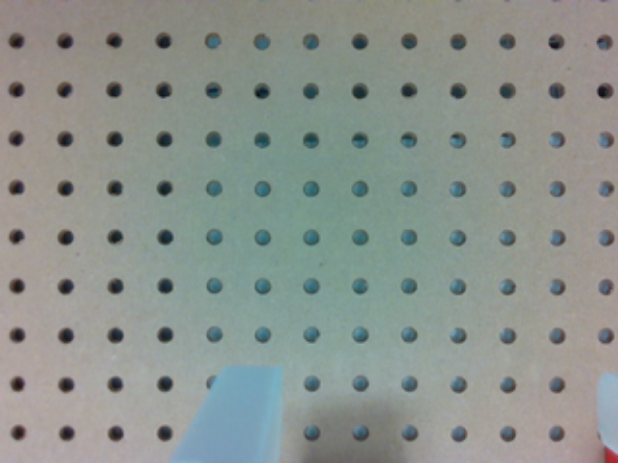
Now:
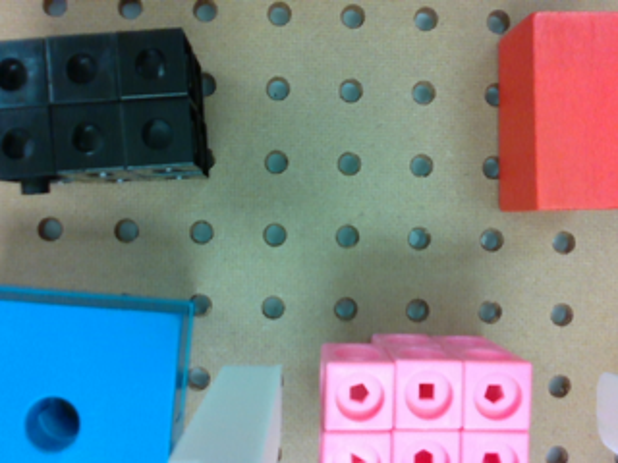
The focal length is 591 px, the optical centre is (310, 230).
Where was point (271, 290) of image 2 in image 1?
out of view
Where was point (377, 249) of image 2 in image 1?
out of view
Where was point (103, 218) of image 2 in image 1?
out of view
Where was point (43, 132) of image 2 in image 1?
out of view
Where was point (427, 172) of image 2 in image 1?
out of view
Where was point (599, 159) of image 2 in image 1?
out of view
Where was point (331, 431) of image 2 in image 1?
out of view
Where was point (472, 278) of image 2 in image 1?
out of view
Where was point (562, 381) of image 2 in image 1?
out of view
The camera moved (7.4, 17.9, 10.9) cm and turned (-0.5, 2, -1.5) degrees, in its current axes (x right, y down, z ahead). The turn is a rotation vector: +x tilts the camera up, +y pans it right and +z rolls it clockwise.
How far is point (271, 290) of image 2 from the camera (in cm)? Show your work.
In image 1: out of view, so can't triangulate
Depth by eye ~ 20.6 cm
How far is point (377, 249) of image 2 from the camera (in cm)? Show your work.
In image 1: out of view, so can't triangulate
Depth by eye ~ 20.7 cm
